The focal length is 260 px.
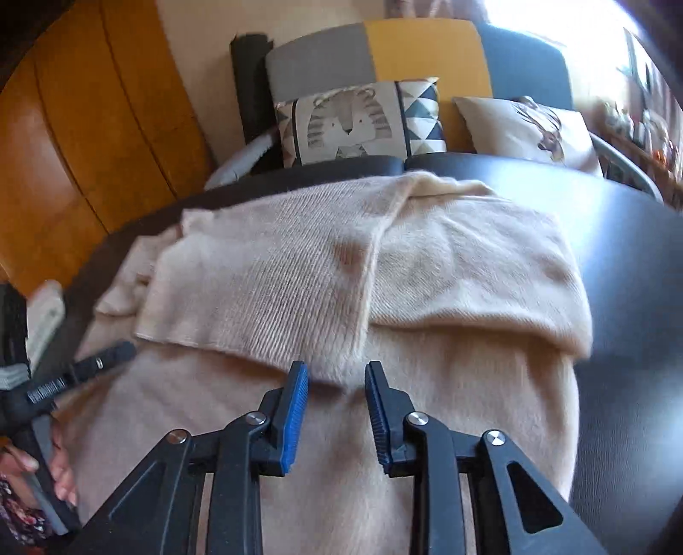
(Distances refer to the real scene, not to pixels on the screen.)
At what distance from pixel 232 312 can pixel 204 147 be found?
1337 millimetres

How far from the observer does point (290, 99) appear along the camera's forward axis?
0.713 meters

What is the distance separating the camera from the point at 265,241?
207mm

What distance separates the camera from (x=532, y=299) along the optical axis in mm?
121

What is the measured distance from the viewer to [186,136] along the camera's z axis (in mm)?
933

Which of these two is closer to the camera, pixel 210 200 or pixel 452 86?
pixel 210 200

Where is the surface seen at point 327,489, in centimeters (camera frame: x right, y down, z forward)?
(-0.4, 8.7, 9.7)

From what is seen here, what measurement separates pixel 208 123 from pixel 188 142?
15.9 centimetres

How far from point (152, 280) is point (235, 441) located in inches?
8.92

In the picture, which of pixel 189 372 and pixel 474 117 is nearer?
pixel 189 372

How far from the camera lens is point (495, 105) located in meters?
0.511

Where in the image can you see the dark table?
(632, 256)

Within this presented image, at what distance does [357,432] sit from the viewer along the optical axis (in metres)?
0.113

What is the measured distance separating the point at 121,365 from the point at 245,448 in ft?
0.674

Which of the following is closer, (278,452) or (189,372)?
(278,452)

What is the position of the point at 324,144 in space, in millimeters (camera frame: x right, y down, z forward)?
(-36, -453, 683)

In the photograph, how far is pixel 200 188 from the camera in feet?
3.581

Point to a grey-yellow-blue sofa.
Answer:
(427, 51)

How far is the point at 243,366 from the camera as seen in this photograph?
15.5 cm
